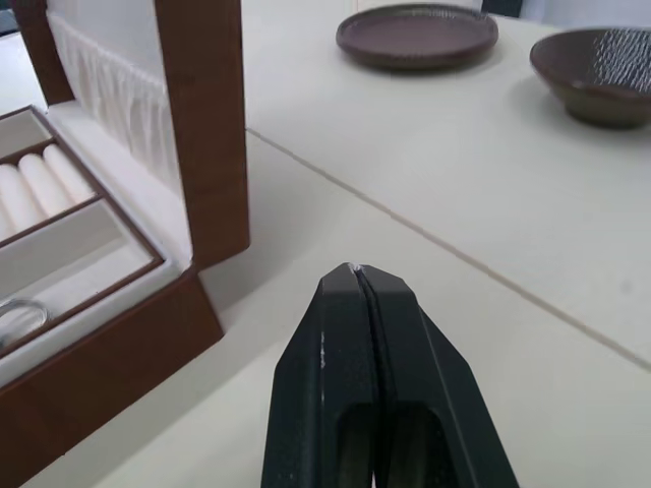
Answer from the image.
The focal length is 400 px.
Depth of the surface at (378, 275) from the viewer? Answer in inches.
It's about 3.3 inches away.
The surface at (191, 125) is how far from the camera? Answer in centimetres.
13.6 centimetres from the camera.
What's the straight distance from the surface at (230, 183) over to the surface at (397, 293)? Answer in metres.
approx 0.103 metres
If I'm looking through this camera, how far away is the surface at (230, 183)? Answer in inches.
Close to 6.2 inches.
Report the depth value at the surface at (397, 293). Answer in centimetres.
Estimated at 7.6 centimetres.
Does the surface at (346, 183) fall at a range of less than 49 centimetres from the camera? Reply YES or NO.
YES
